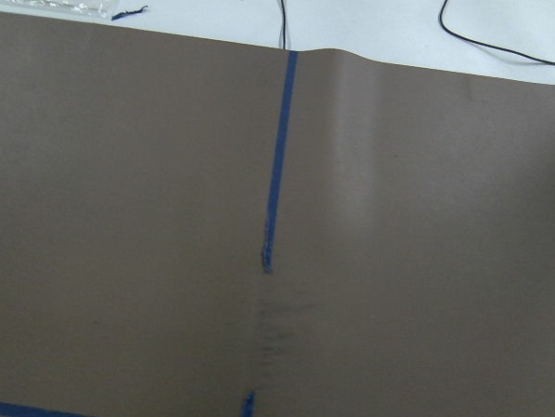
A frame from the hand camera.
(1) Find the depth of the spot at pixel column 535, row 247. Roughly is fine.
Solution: 0.42 metres
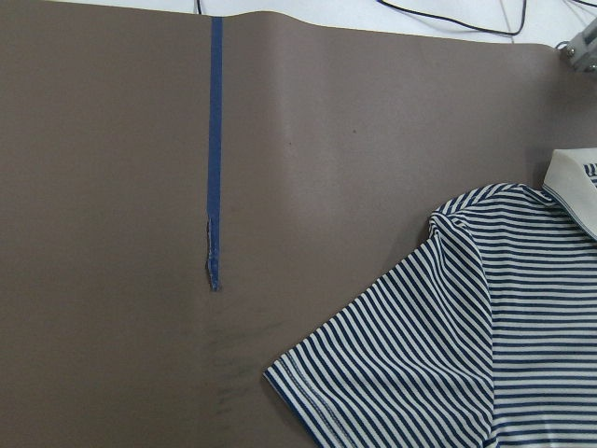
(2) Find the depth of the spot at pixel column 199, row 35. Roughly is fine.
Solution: 0.39 metres
